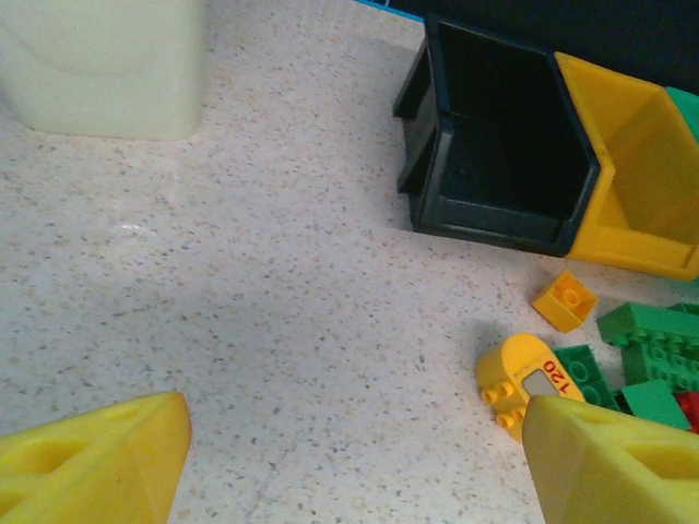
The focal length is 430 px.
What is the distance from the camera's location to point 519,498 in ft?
0.783

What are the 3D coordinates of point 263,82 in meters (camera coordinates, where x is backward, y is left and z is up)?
(-0.358, 0.072, 0.151)

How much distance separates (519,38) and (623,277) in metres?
0.348

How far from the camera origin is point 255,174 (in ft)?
1.003

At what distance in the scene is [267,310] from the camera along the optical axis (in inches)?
10.04

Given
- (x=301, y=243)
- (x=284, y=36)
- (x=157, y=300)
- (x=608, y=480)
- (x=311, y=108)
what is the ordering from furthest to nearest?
(x=284, y=36) → (x=311, y=108) → (x=301, y=243) → (x=157, y=300) → (x=608, y=480)

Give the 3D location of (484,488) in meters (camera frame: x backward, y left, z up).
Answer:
(-0.236, -0.076, -0.127)

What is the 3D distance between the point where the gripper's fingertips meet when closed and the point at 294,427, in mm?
146

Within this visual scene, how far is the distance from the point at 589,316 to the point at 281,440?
9.80 inches

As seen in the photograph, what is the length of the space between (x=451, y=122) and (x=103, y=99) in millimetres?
217

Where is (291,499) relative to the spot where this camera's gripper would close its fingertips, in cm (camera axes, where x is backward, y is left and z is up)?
(-11.4, 3.0, -8.3)

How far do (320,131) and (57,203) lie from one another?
19.2cm

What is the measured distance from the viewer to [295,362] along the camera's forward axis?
0.799 ft

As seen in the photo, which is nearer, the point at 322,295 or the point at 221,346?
the point at 221,346

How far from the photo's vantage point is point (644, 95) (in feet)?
1.266

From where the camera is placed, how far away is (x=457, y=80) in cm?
37.5

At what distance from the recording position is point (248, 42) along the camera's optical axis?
0.381m

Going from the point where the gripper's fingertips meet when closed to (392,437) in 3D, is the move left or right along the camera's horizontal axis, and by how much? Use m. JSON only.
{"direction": "right", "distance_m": 0.023}

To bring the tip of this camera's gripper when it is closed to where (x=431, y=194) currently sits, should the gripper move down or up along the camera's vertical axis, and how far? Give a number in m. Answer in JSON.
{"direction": "up", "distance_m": 0.077}

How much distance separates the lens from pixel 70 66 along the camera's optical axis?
0.235 m

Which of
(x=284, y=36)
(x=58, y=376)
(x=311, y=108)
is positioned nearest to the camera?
(x=58, y=376)

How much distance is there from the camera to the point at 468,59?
0.359 m

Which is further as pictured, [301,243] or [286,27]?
[286,27]

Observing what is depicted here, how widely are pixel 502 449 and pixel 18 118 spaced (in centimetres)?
36.5

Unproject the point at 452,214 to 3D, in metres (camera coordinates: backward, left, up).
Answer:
(-0.284, -0.069, 0.031)

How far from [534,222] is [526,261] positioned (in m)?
0.048

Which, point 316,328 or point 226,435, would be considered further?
point 316,328
